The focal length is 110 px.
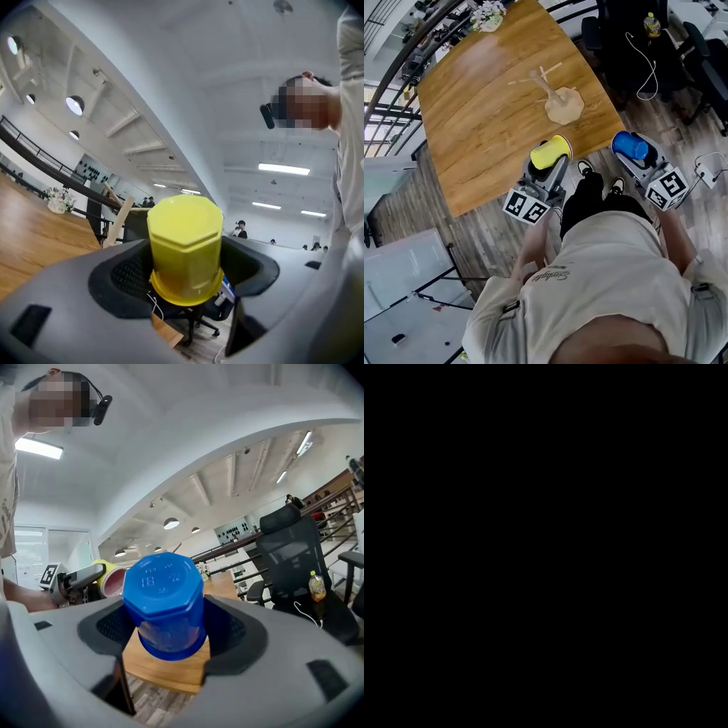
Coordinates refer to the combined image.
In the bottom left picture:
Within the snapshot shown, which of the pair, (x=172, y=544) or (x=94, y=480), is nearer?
(x=94, y=480)

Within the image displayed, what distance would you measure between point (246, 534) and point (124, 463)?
787.8 cm

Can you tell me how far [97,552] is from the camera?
202.8 centimetres

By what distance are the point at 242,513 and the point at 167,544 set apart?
5465 mm

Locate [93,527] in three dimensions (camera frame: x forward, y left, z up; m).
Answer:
(2.093, 2.142, 0.438)

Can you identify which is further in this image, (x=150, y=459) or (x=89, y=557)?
(x=89, y=557)

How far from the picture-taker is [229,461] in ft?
10.56

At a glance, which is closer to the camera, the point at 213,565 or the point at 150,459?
the point at 150,459

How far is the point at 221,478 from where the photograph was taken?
4.32 m

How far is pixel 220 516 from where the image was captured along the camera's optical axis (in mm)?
6543

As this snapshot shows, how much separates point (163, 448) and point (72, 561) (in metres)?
3.10

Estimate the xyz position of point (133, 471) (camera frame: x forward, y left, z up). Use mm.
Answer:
(1692, 906, 1461)

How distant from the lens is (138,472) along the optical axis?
5.405 ft

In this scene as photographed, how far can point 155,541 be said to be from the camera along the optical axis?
7634mm

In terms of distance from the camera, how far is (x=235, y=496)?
597.0 centimetres

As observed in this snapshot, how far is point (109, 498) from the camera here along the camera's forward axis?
1.99 metres

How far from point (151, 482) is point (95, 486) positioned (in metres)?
1.98
